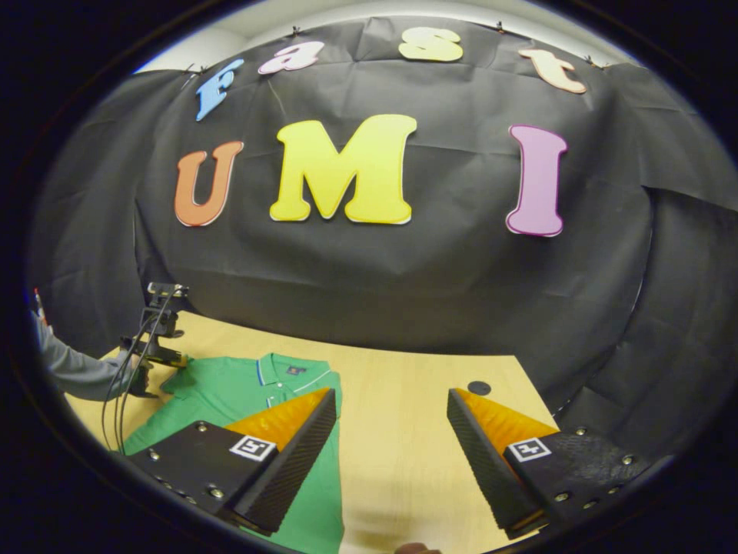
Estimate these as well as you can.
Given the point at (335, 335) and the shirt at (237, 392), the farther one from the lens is the point at (335, 335).
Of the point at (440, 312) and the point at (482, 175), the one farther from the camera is the point at (440, 312).
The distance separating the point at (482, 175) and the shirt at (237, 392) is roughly 75 cm.
